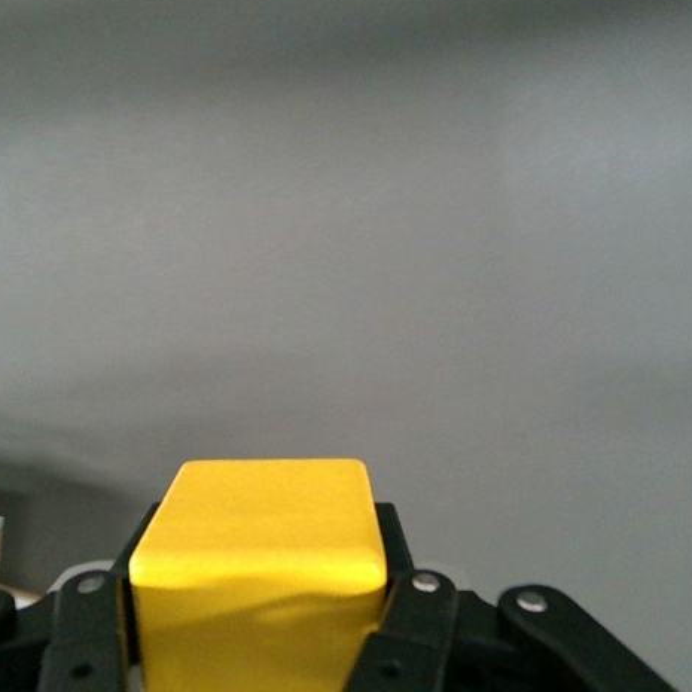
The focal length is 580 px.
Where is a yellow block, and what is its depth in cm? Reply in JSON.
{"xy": [259, 569], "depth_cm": 10.8}
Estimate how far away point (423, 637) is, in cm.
9.3
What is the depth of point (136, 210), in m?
0.496
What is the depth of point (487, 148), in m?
0.455
